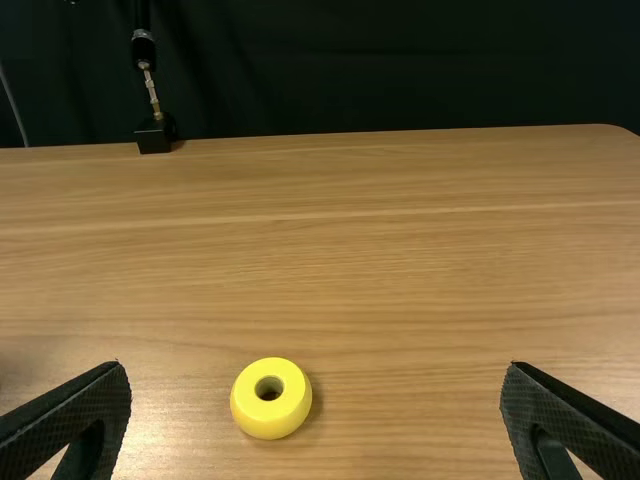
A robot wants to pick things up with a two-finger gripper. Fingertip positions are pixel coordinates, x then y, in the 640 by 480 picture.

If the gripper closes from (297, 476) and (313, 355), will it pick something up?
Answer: No

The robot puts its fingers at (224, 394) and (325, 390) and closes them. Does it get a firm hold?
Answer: Yes

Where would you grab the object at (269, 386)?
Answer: [[216, 418], [328, 391]]

